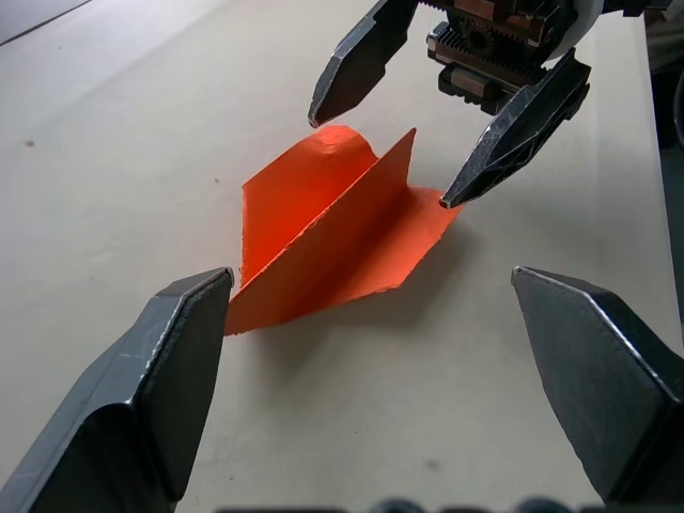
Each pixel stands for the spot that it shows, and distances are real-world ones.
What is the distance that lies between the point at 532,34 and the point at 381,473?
6.67 inches

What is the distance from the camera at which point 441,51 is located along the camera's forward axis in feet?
0.61

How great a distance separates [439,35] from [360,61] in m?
0.04

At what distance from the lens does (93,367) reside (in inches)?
2.45

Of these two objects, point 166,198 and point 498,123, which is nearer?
point 498,123

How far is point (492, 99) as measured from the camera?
0.594 ft

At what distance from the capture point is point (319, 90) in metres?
0.18

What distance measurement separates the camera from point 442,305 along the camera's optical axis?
0.641 ft

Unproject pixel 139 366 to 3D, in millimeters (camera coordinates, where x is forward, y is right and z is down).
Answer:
(62, -30, 16)

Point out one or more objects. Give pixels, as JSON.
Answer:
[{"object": "paper", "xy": [332, 236]}]

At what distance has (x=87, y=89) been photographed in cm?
22.3

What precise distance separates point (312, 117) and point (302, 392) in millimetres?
115

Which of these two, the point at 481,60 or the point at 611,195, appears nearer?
the point at 481,60

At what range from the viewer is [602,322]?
70mm

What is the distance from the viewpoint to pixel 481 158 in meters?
0.14

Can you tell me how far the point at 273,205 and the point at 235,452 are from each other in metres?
0.10

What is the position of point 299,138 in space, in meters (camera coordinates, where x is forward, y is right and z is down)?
(0.235, -0.023, -0.065)

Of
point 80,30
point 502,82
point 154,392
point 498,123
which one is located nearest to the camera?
point 154,392
